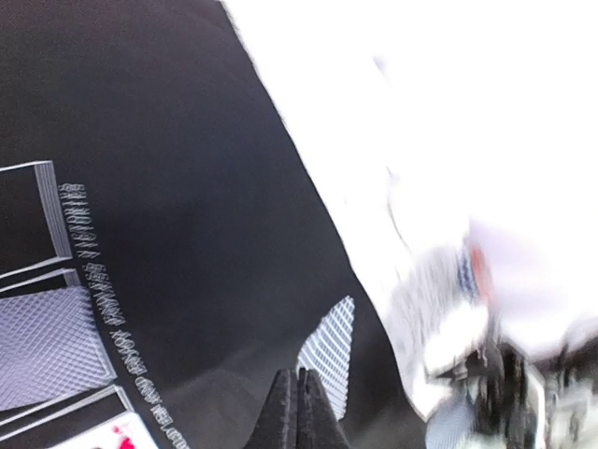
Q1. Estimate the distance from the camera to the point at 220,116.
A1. 294 millimetres

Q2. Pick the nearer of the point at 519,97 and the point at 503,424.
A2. the point at 503,424

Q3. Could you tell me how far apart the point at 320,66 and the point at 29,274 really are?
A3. 511 millimetres

